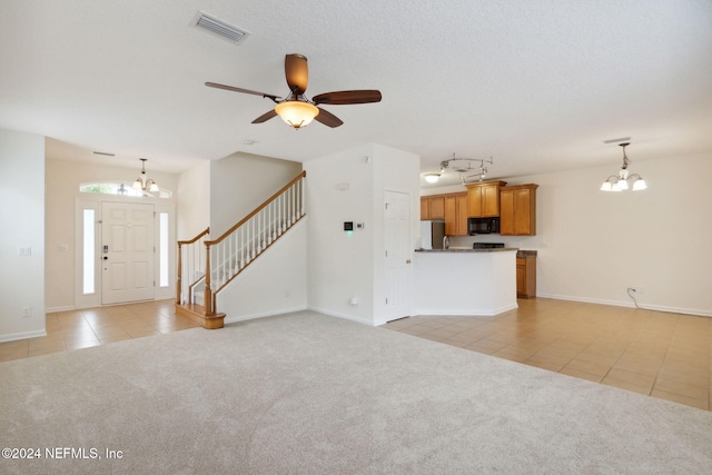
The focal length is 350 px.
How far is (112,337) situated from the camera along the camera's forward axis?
4672mm

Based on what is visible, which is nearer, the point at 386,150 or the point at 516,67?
the point at 516,67

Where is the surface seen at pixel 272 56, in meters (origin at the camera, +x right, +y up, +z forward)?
(-0.66, 1.43, 2.73)

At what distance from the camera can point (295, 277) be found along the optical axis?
631 cm

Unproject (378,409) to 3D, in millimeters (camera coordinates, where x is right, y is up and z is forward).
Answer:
(179, -1353, 2713)

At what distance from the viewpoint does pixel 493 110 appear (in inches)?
154

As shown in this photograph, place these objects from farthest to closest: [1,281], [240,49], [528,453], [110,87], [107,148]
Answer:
[107,148] > [1,281] > [110,87] > [240,49] > [528,453]

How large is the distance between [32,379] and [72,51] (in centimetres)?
298

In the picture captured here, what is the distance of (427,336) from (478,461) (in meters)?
2.62

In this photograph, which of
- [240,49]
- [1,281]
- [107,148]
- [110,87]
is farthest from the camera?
[107,148]

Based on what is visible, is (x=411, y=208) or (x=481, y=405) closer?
(x=481, y=405)

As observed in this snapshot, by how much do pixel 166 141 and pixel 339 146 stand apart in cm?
260

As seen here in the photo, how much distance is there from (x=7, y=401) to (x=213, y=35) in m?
3.38

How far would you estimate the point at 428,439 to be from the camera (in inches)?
91.0

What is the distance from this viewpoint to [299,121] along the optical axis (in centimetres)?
267

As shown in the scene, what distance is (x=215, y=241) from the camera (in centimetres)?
538

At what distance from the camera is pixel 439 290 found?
6051 mm

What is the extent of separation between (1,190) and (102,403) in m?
3.61

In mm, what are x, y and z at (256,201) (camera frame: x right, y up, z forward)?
(-2051, 733, 7121)

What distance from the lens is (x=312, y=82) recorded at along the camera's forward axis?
318 cm

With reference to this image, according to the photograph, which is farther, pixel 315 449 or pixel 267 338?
pixel 267 338

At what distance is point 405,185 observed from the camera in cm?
586

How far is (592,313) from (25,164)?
902cm
